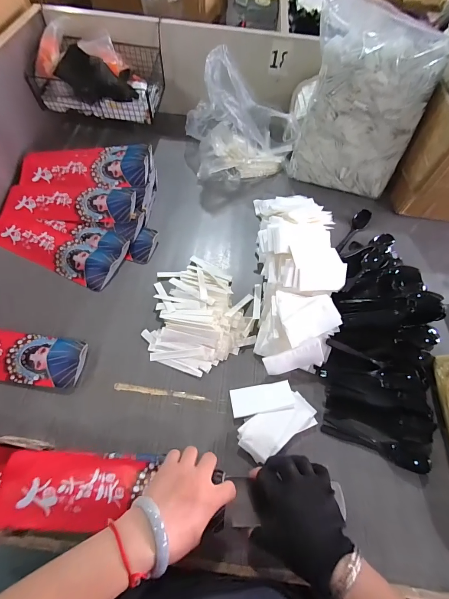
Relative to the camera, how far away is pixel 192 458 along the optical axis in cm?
37.3

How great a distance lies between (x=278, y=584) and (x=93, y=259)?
571 millimetres

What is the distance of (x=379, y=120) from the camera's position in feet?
2.018

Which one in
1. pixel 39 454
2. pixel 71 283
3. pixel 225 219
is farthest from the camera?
pixel 225 219

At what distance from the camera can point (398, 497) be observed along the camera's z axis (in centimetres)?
43.6

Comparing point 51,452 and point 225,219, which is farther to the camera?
point 225,219

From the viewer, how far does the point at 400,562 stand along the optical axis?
1.311ft

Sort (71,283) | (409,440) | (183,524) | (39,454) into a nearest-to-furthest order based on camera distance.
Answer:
(183,524) < (39,454) < (409,440) < (71,283)

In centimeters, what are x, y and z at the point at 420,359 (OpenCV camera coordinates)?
(33.5, 10.3, 51.4)

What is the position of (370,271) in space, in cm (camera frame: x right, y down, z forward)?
(27.2, -5.3, 56.0)

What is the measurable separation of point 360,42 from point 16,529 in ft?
2.997

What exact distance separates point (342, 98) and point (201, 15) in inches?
19.57

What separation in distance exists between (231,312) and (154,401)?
19.0 cm

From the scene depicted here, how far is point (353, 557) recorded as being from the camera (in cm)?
32.3

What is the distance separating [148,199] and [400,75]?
53.5 centimetres

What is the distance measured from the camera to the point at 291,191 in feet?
2.395

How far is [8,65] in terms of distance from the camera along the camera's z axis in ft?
1.932

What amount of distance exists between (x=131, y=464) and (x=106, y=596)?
0.493 feet

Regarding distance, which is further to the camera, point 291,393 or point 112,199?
point 112,199

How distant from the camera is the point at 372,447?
0.461m

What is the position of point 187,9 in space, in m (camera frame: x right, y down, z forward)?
(-0.095, -0.744, 0.772)

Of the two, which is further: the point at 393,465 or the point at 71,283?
the point at 71,283

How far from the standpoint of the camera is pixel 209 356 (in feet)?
1.641
